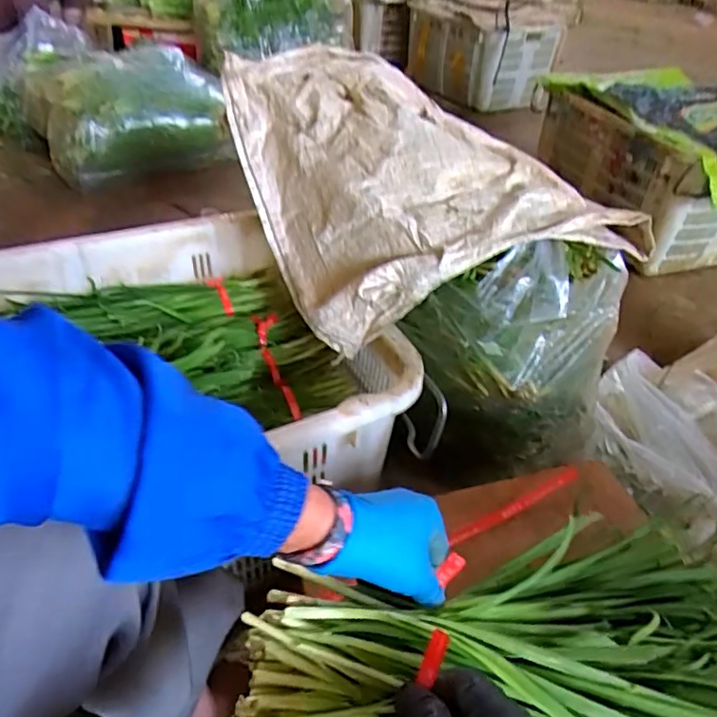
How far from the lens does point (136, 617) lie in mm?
393

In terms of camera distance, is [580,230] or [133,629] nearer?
[133,629]

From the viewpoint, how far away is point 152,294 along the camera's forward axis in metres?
0.816

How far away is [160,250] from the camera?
2.810ft

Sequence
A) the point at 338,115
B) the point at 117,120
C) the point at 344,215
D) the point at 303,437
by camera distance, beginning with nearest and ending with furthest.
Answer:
the point at 303,437 → the point at 344,215 → the point at 338,115 → the point at 117,120

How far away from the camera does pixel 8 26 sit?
1.834 metres

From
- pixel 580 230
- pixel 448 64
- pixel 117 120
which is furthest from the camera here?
pixel 448 64

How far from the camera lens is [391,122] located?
72.6cm

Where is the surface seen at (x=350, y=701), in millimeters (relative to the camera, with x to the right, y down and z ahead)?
(-5, 218, 356)

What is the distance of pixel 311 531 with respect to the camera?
32.8 cm

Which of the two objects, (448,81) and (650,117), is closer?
(650,117)

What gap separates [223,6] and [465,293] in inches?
59.49

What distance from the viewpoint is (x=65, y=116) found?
1519 millimetres

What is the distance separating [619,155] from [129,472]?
4.862 feet

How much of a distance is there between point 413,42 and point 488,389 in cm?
230.7

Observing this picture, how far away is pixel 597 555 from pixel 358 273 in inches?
15.39

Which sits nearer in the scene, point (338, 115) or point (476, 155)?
point (476, 155)

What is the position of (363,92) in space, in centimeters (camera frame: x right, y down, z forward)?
(0.7, -37.6, 79.3)

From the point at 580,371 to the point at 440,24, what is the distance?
212.6 cm

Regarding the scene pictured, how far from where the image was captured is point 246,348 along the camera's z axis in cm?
81.4

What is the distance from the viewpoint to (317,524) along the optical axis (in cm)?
32.7

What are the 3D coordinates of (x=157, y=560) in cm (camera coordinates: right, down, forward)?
(-10.4, 10.5, 29.1)

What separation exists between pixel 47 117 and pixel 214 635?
1614mm
